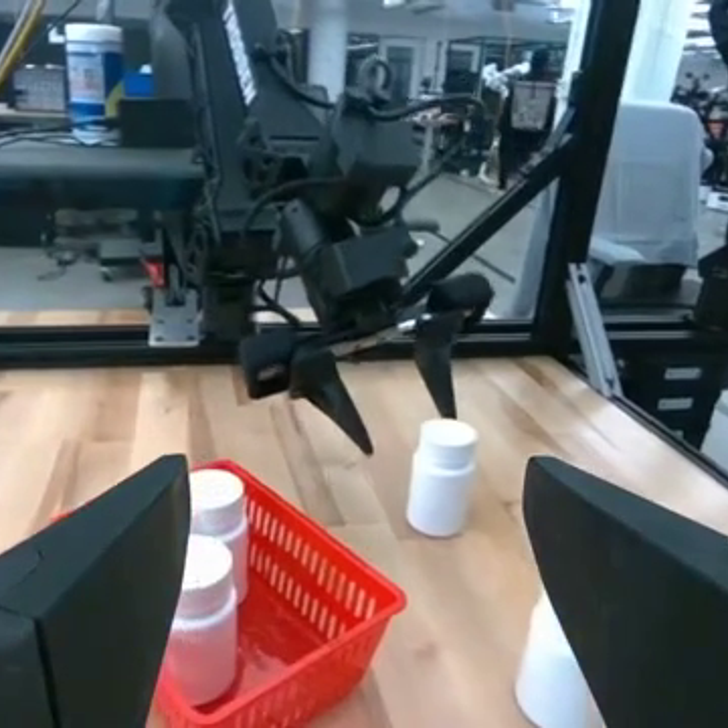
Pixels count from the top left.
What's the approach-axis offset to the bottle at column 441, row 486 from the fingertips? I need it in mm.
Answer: To be level with the bottle at column 441, row 486, the gripper must still advance 269 millimetres.
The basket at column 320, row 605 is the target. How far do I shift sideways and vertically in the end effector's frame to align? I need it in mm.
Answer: To center the basket at column 320, row 605 on the tool axis, the gripper moves 1 millimetre left and 173 millimetres down.
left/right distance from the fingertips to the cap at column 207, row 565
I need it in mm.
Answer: The left-right offset of the cap at column 207, row 565 with respect to the end effector is 52 millimetres left.
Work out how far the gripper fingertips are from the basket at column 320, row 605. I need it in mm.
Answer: The distance separating the basket at column 320, row 605 from the fingertips is 248 millimetres.
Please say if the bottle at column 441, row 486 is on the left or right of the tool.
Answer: Relative to the gripper, the bottle at column 441, row 486 is on the right.
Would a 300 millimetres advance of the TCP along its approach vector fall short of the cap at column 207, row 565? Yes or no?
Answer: No
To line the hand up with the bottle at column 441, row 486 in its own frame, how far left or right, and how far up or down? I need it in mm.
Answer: To line the gripper up with the bottle at column 441, row 486 in its own frame, it should move 78 millimetres right and 155 millimetres down.
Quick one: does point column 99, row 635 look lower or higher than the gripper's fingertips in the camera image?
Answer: Point column 99, row 635 is lower in the camera image.
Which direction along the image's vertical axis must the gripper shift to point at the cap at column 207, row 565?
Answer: Pointing the TCP at the cap at column 207, row 565 means moving it in the image down.
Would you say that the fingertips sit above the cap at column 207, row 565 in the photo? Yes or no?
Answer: Yes.
